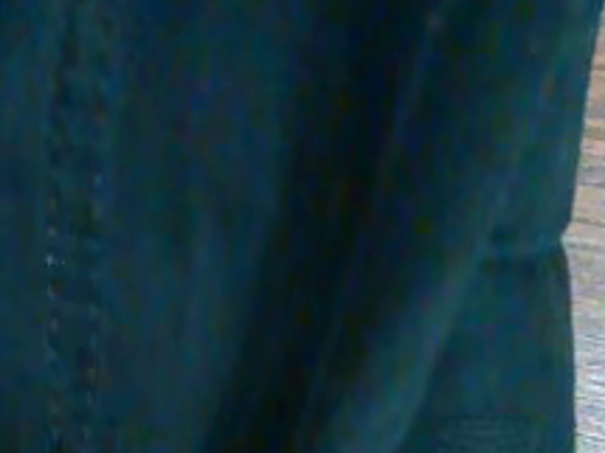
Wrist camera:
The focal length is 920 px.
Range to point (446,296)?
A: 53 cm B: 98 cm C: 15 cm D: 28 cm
C

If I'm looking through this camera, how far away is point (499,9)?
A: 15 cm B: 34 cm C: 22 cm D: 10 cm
A

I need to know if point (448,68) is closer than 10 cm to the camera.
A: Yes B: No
B

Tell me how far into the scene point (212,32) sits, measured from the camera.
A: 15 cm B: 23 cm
A

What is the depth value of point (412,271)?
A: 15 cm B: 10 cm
A

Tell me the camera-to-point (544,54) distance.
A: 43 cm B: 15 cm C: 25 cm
B

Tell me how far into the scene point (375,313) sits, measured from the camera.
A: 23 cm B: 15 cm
B

